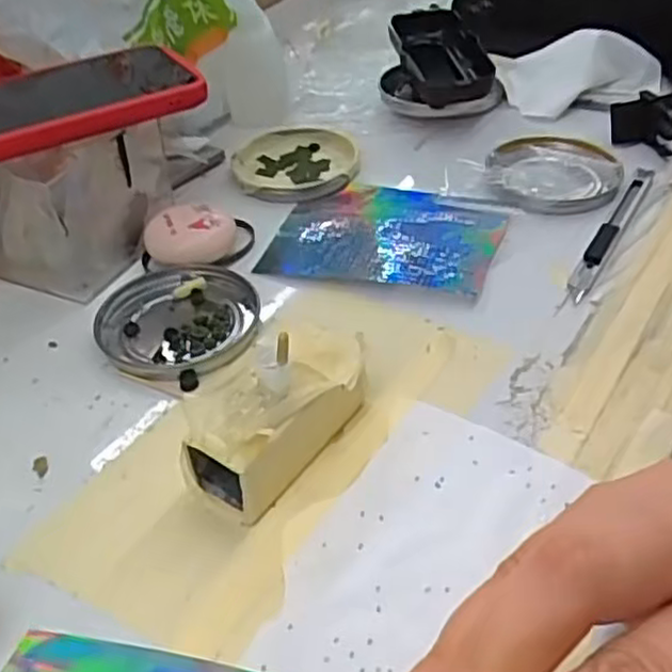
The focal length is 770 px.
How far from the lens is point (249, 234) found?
1.459ft

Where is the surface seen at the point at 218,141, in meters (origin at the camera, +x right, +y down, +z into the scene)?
(-0.080, -0.132, 0.526)

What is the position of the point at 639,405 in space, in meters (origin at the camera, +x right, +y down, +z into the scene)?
(0.128, 0.030, 0.326)

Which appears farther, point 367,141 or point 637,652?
point 367,141

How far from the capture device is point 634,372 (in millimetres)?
341

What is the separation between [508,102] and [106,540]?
0.419 meters

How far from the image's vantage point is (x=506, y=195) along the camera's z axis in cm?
44.6

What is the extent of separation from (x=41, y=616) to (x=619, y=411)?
23.8cm

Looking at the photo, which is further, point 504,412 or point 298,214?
point 298,214

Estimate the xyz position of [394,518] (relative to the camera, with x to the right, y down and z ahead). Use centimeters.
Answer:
(2.2, 6.9, 29.0)

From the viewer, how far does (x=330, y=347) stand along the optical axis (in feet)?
1.036

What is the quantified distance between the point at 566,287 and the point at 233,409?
0.621ft

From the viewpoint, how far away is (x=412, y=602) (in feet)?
0.866

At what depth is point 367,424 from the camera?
1.072 feet

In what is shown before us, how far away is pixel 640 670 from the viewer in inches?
5.63

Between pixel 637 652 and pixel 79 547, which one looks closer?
pixel 637 652

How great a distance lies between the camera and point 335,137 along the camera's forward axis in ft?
1.700

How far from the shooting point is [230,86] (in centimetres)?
55.3

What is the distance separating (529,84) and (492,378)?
0.307 metres

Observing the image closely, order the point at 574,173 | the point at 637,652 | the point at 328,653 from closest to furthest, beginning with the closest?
1. the point at 637,652
2. the point at 328,653
3. the point at 574,173

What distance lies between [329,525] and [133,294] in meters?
0.177

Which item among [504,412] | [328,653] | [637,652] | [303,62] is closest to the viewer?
[637,652]

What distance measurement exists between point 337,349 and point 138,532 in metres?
0.105
